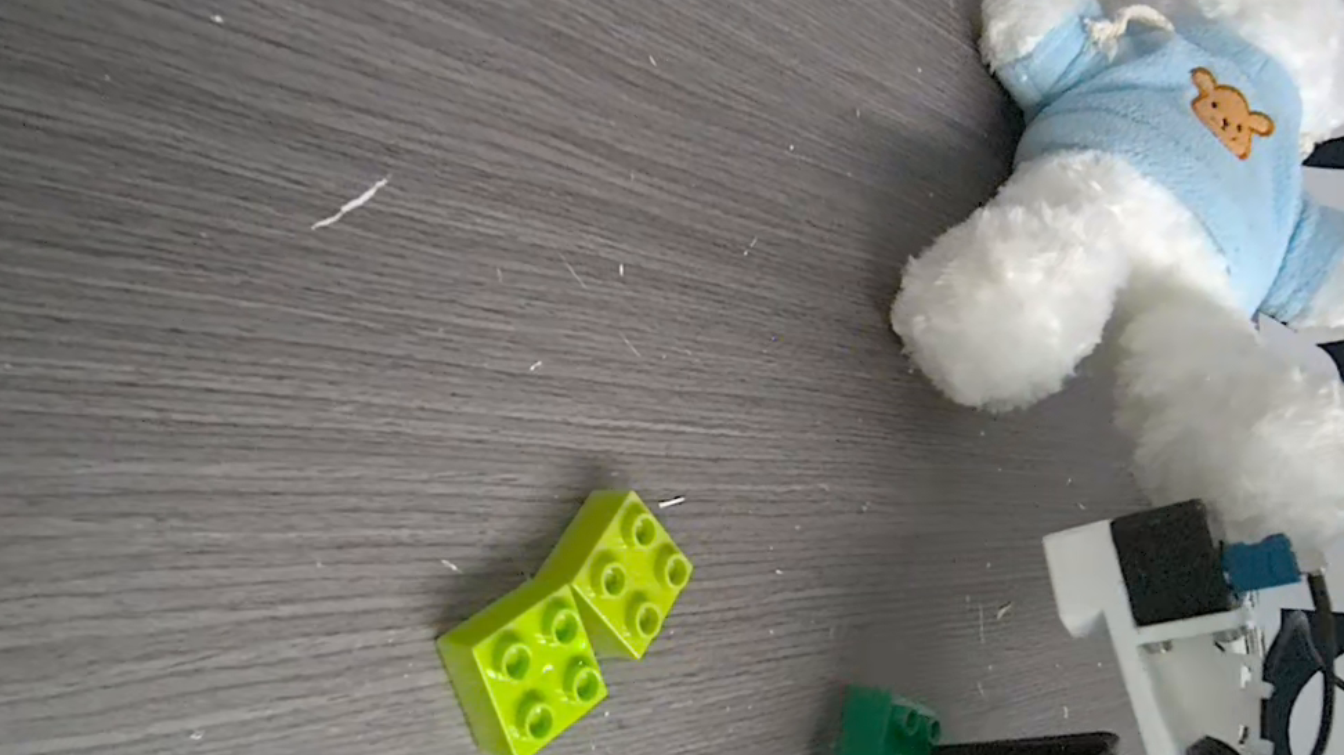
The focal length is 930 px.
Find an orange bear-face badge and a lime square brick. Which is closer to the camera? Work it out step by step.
Orange bear-face badge: at (1220, 105), depth ~ 37.5 cm
Lime square brick: at (519, 658), depth ~ 22.8 cm
Depths: 22.8 < 37.5
Closer: lime square brick
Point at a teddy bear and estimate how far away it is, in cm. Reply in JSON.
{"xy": [1164, 47], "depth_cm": 37.9}
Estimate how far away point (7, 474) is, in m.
0.177
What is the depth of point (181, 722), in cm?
19.7
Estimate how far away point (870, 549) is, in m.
0.357
